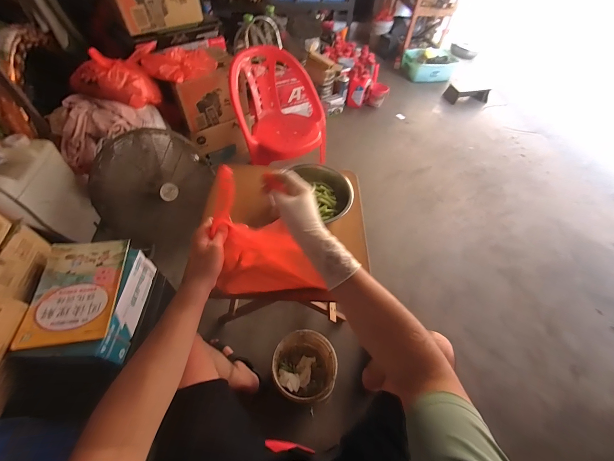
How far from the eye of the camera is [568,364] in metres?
1.127

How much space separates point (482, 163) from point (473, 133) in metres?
0.352

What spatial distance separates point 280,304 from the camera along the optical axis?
3.704 ft

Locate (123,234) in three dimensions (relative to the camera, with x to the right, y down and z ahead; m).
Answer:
(-0.728, 0.016, 1.061)

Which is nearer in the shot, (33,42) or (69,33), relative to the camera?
(33,42)

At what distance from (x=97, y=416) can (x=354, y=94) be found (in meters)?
2.323

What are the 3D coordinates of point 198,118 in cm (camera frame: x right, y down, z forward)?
(-55.5, -57.5, 137.2)

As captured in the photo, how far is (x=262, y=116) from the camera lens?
1.433 m

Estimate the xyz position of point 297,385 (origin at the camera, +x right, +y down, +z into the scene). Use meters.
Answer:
(-0.034, 0.544, 0.938)

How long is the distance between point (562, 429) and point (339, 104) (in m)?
2.129

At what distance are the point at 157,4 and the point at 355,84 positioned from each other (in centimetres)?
139.7

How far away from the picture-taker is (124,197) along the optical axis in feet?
3.326

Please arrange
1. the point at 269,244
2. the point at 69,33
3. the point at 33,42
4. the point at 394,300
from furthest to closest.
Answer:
the point at 69,33, the point at 33,42, the point at 269,244, the point at 394,300

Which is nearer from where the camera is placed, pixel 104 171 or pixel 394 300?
pixel 394 300

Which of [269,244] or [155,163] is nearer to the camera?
[269,244]

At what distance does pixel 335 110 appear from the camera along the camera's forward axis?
80.99 inches

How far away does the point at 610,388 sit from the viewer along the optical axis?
1.099 metres

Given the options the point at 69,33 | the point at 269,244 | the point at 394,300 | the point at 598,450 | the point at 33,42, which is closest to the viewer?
the point at 394,300

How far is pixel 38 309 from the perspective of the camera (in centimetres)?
72.3

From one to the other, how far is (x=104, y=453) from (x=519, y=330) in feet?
4.793

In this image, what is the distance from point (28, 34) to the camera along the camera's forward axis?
106.1cm

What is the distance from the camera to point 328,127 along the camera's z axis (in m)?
2.029

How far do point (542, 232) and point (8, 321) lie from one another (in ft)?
7.721
